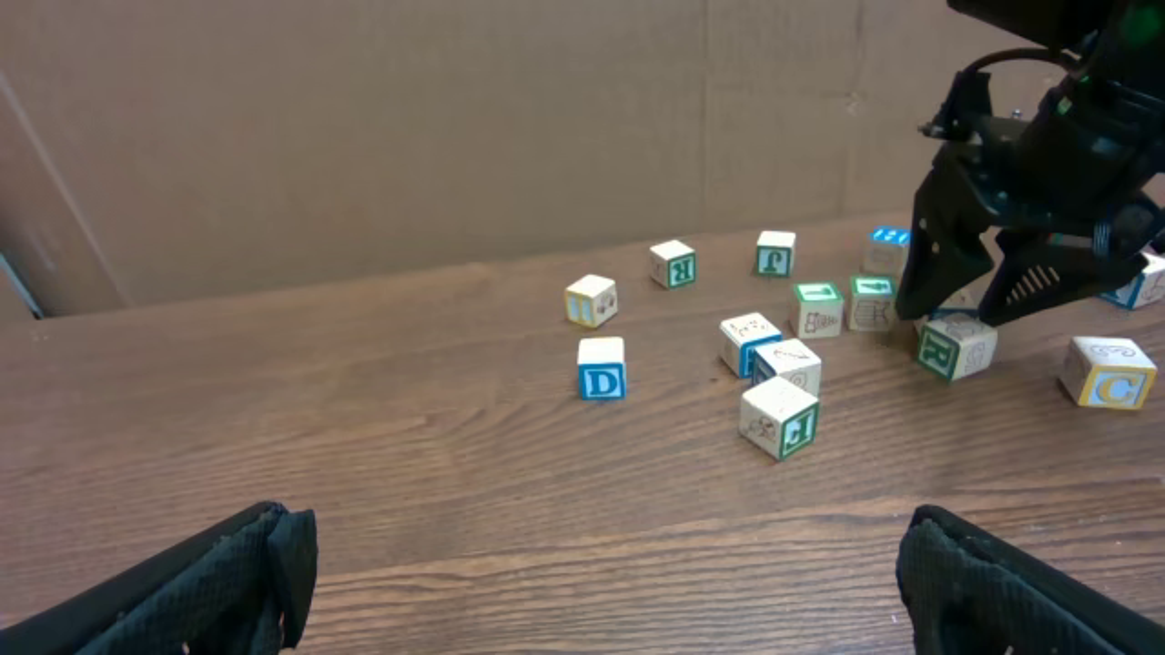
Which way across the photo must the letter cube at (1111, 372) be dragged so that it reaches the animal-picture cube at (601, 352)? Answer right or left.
left
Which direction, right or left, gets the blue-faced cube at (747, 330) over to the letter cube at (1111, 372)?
right
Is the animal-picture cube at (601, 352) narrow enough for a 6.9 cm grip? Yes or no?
Yes
